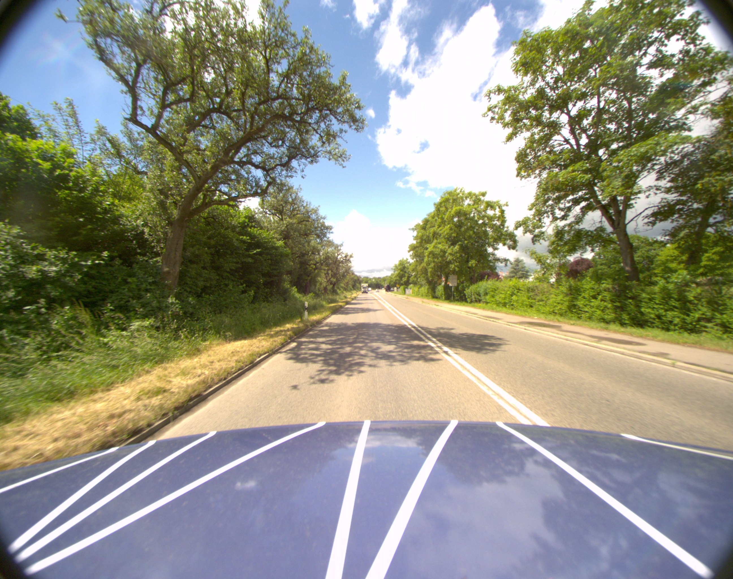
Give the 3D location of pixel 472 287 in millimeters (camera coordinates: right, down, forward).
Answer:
(9928, -478, 24480)

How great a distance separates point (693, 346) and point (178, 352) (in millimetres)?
13594

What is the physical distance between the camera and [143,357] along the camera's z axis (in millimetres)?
5853

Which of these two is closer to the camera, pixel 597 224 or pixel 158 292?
pixel 158 292

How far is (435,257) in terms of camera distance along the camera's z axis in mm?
27321

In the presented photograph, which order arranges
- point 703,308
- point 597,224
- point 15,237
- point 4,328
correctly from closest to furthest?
point 4,328
point 15,237
point 703,308
point 597,224

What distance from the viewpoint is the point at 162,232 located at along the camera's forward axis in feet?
27.4

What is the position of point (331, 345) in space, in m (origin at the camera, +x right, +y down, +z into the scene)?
(-1.12, 1.65, 8.04)

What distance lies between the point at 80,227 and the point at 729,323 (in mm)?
18183

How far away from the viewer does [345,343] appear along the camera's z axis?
8161mm

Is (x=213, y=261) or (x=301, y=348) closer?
(x=301, y=348)

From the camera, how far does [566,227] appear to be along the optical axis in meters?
13.8

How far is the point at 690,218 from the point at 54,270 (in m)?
20.0

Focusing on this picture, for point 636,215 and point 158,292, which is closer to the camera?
point 158,292

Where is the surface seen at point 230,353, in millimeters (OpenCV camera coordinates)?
(-3667, 1625, 6840)

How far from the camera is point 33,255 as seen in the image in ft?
20.5

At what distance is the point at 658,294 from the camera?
8.83 metres

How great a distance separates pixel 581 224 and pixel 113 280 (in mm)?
19782

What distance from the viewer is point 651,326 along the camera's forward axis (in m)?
9.11

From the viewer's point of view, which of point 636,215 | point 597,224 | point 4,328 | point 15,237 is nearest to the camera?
point 4,328

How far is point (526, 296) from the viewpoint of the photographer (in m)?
16.3

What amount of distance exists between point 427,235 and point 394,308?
14374 millimetres

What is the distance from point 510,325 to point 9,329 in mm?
14863
